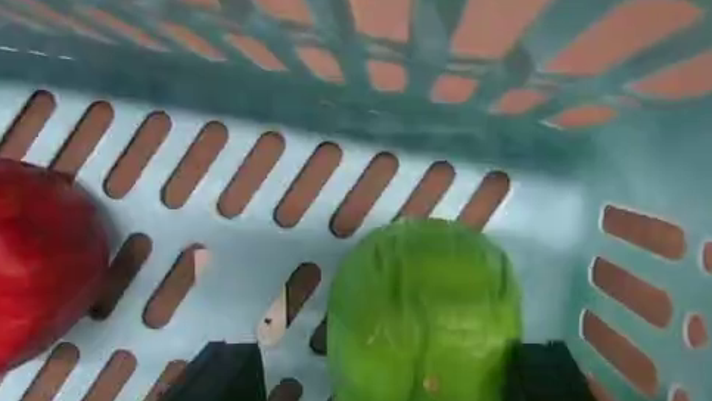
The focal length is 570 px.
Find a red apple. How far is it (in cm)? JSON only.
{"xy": [15, 260], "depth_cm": 16.1}
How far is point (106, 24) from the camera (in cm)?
16.2
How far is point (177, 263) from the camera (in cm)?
21.9
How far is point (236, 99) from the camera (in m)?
0.215
